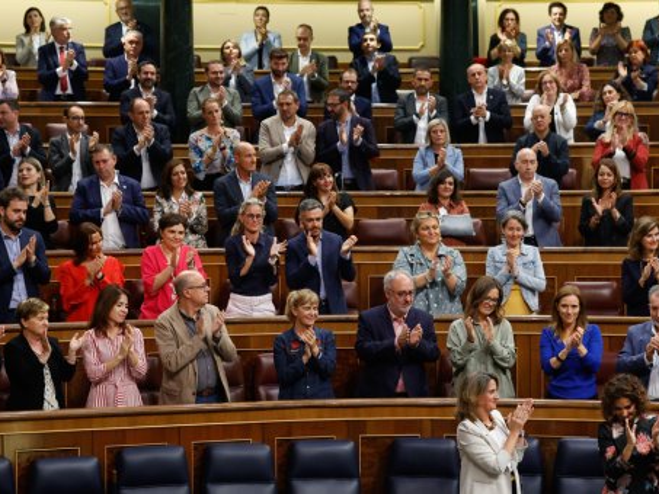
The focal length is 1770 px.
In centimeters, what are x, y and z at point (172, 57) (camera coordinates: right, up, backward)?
(-110, 133, -1242)

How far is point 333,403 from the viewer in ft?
26.4

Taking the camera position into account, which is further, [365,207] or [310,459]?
[365,207]

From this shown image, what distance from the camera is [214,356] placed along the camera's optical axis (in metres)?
8.24

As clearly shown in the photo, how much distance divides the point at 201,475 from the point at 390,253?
2.38 meters

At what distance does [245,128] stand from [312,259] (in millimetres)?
3280

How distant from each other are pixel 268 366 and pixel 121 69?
4244 mm

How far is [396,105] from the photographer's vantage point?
40.3ft

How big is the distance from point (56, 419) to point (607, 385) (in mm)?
2393

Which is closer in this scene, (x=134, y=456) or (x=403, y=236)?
(x=134, y=456)

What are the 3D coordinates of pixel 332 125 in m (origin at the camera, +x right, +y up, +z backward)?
(0.02, 0.76, -11.08)

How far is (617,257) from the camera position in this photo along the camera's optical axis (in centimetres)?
975

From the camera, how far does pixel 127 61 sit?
12324 millimetres

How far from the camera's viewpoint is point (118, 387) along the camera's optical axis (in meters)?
8.10

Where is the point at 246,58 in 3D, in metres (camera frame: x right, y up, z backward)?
(-0.64, 1.46, -13.74)

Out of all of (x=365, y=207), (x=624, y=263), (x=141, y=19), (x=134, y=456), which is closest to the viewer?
(x=134, y=456)

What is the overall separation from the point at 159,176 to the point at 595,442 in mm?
4062

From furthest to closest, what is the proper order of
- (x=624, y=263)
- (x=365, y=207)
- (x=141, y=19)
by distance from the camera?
(x=141, y=19)
(x=365, y=207)
(x=624, y=263)

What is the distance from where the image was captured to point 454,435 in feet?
26.5

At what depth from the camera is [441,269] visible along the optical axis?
8.95m

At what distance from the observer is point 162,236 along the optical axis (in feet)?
30.0

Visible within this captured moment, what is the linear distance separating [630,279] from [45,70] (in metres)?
5.37

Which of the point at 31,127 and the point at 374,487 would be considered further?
the point at 31,127
